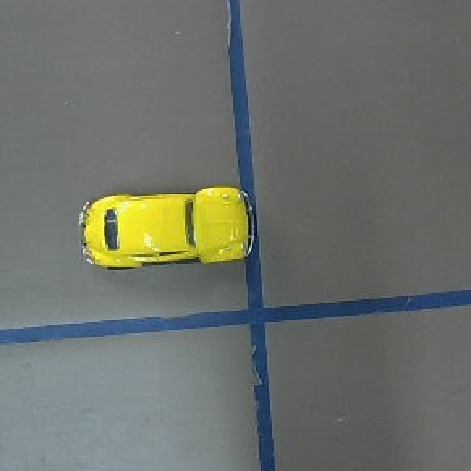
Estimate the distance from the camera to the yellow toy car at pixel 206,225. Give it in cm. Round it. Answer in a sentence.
The yellow toy car at pixel 206,225 lies at roughly 46 centimeters from the camera.
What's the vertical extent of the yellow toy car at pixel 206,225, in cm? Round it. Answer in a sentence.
The yellow toy car at pixel 206,225 rises 4 centimeters from the table.
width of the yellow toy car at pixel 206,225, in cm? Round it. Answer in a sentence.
The physical width of the yellow toy car at pixel 206,225 comes out to 4 centimeters.
